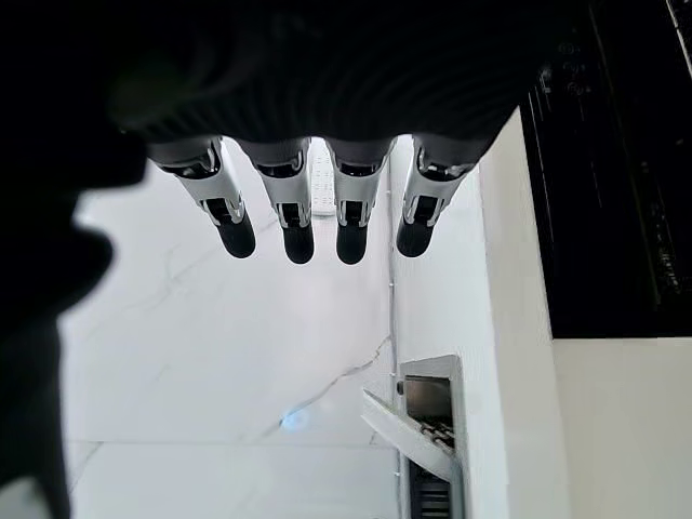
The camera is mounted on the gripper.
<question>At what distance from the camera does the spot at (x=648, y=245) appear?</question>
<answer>approx. 299 mm</answer>
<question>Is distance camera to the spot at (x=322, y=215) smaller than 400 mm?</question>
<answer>no</answer>
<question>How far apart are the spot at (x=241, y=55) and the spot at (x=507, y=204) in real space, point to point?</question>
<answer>approx. 277 mm</answer>
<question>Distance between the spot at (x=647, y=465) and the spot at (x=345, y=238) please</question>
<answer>approx. 324 mm</answer>
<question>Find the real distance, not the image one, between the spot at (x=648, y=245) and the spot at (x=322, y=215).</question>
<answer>approx. 577 mm</answer>
